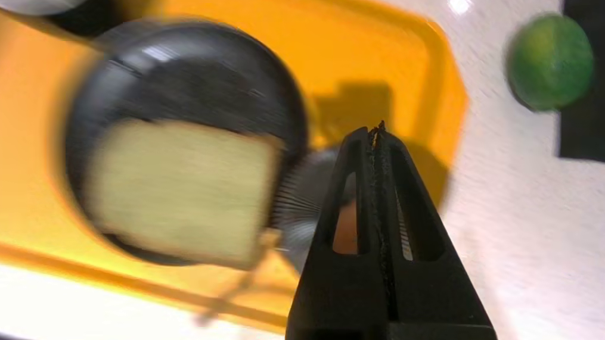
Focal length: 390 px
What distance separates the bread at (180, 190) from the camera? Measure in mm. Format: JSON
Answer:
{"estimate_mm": 306}
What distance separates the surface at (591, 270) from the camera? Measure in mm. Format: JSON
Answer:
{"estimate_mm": 353}
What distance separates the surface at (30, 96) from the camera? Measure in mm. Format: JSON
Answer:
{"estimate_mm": 333}
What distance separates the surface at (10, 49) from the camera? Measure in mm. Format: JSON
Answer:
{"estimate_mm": 333}
